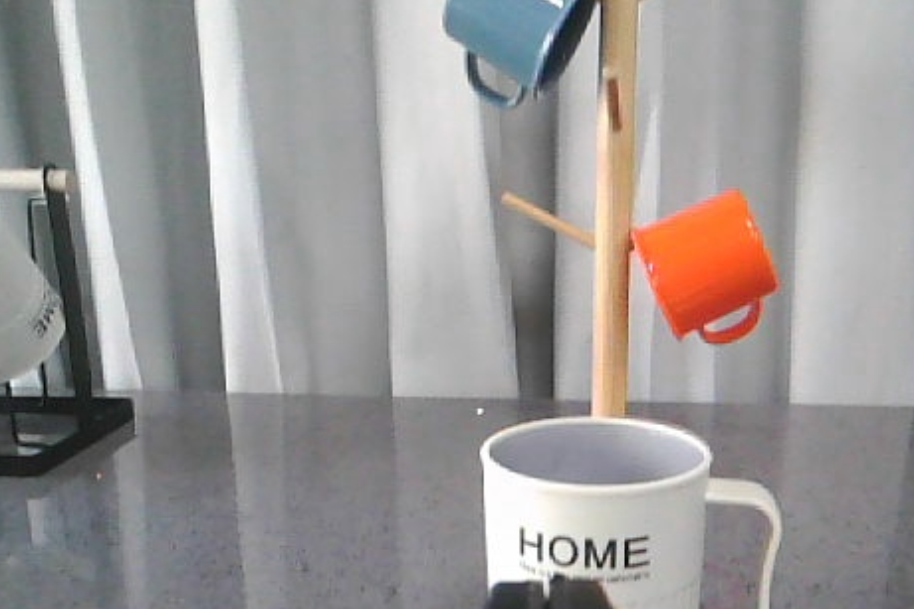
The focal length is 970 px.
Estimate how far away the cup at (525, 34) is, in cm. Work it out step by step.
Physical span ~ 7.6 cm
Edges: (449, 34), (581, 34)
Apparent span = 581 - 449 = 132 px
Depth = focal length * physical span / apparent span = 970 * 7.6 / 132 = 55.8 cm
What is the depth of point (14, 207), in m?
0.650
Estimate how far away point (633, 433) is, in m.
0.384
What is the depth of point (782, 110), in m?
0.716
